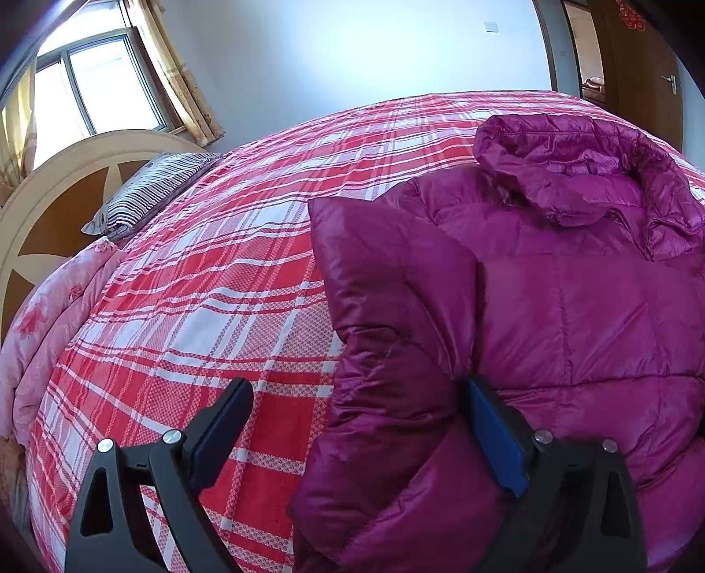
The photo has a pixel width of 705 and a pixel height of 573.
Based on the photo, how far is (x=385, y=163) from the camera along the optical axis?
306 mm

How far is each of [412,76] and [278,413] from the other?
203.6 centimetres

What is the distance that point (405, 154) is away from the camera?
1.017ft

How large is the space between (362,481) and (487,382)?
6.2 cm

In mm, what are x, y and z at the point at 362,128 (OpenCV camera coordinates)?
(15, -374, 493)

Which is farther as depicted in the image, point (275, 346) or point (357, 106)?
point (357, 106)

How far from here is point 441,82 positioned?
4.331ft

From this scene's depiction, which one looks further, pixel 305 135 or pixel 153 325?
pixel 305 135

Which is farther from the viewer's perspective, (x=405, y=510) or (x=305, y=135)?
(x=305, y=135)

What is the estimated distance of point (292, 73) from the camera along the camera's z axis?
53.47 inches

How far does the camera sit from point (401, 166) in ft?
0.939

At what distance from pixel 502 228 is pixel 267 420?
15.7 cm

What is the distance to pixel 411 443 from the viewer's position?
87 millimetres

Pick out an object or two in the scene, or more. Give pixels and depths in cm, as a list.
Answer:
- woven plaid cotton bedspread [212,309]: 20.1 cm

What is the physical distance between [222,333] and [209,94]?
7.209ft

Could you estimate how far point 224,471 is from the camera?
0.108 m

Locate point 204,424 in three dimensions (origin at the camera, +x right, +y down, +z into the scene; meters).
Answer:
(-0.051, 0.040, 0.074)

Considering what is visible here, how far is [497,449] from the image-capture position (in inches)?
2.86
